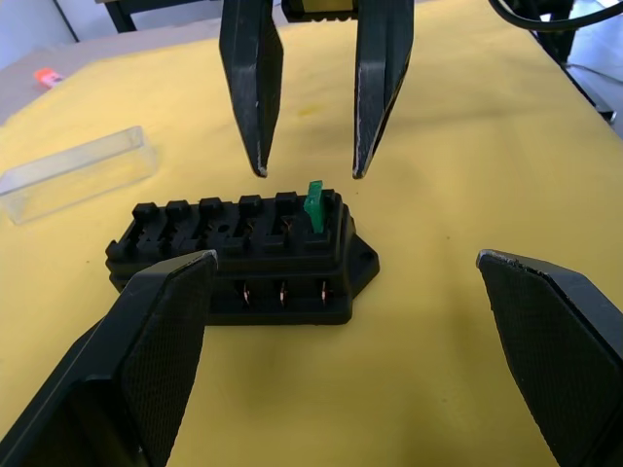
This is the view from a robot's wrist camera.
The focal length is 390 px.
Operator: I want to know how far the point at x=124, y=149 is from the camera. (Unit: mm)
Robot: 258 millimetres
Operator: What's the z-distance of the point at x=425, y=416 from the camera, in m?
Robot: 0.106 metres
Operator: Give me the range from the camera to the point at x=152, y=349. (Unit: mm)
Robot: 65 millimetres
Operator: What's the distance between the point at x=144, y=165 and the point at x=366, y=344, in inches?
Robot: 7.7 inches
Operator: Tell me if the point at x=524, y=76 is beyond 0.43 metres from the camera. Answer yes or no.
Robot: No
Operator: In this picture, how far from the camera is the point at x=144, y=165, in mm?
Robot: 254 millimetres
